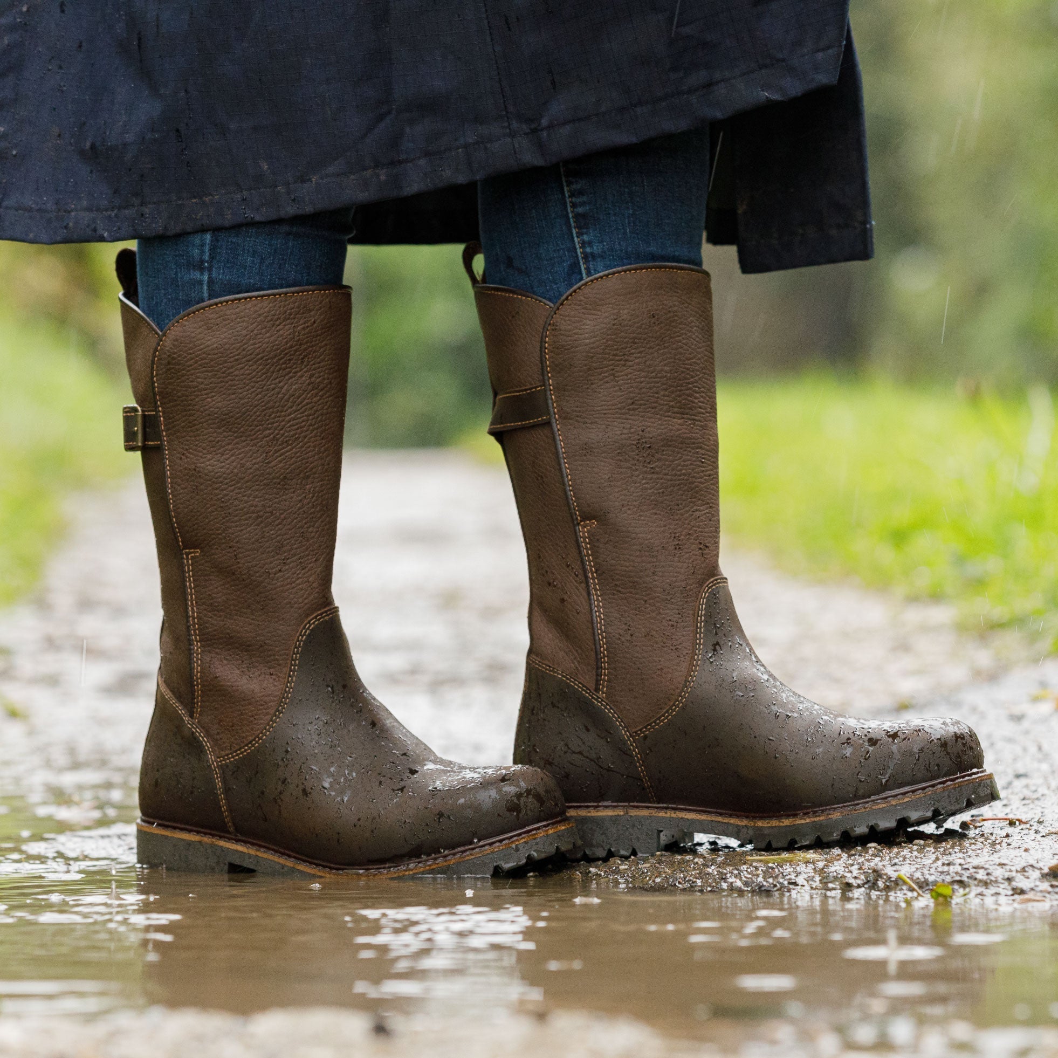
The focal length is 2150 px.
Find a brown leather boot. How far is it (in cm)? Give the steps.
Pixel: (279, 623)
Opposite edges: (127, 251), (356, 873)
Size in the image = sqrt((356 - 127)^2 + (873 - 251)^2) = 663 px
Real size ≈ 44.1 cm
Distance from the camera = focal length * real size / size in the image = 2150 * 44.1 / 663 = 143.0 cm
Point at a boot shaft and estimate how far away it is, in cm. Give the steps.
Pixel: (242, 491)
Opposite edges: (223, 754), (252, 294)
Size in the image = sqrt((252 - 223)^2 + (754 - 294)^2) = 461 px
Real size ≈ 30.7 cm
Distance from the camera = focal length * real size / size in the image = 2150 * 30.7 / 461 = 143.2 cm
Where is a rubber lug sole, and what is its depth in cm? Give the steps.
Pixel: (282, 863)
Opposite edges: (137, 854), (578, 851)
Size in the image = sqrt((578 - 137)^2 + (854 - 851)^2) = 441 px
Real size ≈ 29.2 cm
Distance from the camera = focal length * real size / size in the image = 2150 * 29.2 / 441 = 142.4 cm
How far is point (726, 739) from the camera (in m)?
1.43
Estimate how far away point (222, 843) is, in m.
1.45
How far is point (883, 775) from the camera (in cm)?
141.9
